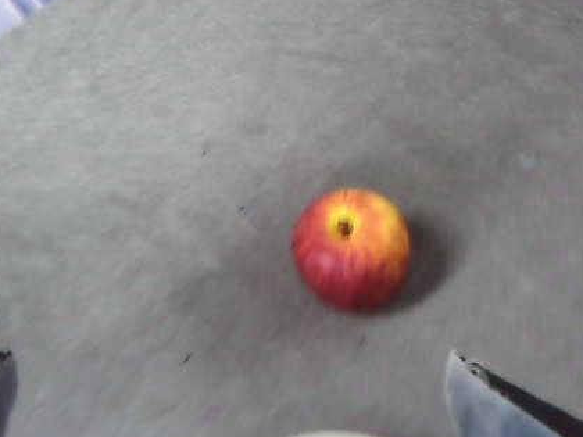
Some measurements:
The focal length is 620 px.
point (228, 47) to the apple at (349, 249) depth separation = 21.2 centimeters
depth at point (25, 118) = 60.3 centimeters
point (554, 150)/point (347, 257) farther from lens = point (554, 150)
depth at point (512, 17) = 50.9 centimeters
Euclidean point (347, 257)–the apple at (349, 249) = 0.5 centimeters
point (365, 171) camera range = 46.8 centimeters
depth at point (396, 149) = 47.1 centimeters
